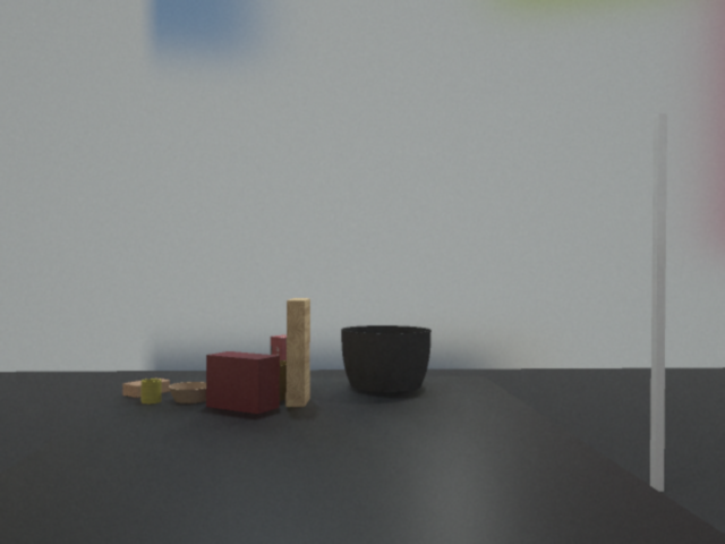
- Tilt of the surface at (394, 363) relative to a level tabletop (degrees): 82 deg
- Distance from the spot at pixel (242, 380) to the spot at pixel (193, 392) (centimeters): 11.2 cm
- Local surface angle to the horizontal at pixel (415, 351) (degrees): 86 deg
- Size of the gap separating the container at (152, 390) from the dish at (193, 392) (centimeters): 1.1 cm
